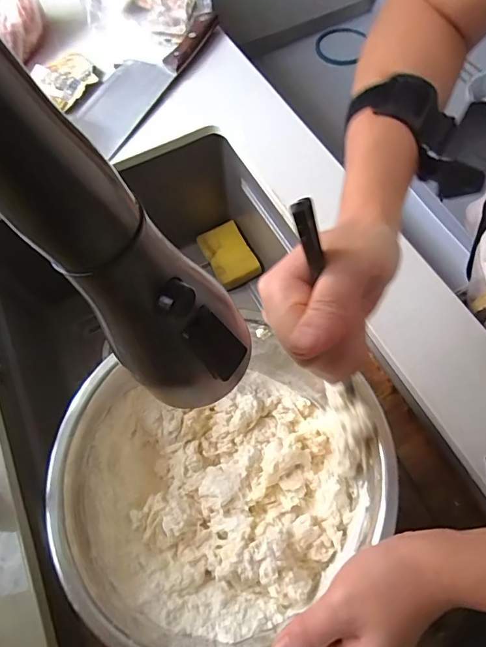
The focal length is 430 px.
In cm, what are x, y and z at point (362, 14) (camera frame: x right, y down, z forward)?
(52.1, -134.4, 181.0)

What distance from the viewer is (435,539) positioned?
27.7 cm

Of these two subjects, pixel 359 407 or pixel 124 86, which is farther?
pixel 124 86

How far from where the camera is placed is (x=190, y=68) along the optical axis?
0.587 meters

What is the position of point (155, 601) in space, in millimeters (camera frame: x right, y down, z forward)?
(-62, 200, 326)

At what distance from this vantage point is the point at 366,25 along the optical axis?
1.784 m

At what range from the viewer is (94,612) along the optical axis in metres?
0.293

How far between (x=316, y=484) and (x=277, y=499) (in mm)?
34

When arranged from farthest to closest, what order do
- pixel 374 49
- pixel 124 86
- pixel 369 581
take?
pixel 124 86, pixel 374 49, pixel 369 581

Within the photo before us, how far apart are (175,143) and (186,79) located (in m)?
0.112

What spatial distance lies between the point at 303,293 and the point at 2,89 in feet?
0.501

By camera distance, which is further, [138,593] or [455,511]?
[455,511]

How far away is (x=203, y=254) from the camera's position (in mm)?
703

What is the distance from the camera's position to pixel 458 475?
400 millimetres

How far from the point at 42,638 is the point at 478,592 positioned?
33.8 cm

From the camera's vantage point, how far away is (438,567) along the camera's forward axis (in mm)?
256

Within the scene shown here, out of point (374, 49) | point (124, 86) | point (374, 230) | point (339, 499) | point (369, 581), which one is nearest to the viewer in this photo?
point (374, 230)

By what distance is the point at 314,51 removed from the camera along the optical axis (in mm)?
1853

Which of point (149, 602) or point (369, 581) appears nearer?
point (369, 581)

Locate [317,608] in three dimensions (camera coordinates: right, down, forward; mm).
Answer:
(46, 171, 268)

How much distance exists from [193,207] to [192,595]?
1.690 feet

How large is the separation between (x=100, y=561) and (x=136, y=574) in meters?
0.028

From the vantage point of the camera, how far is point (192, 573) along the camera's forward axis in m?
0.336
